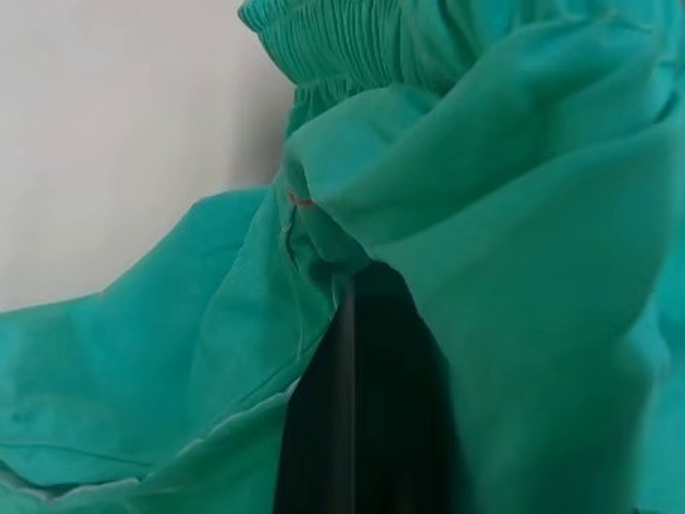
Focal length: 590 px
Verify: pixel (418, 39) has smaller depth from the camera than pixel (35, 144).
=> Yep.
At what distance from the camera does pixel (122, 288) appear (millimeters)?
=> Around 181 mm.
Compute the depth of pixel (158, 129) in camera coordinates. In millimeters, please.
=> Around 257 mm.
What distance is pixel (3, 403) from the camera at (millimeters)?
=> Around 170 mm.
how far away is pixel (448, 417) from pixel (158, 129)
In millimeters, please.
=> Around 220 mm.
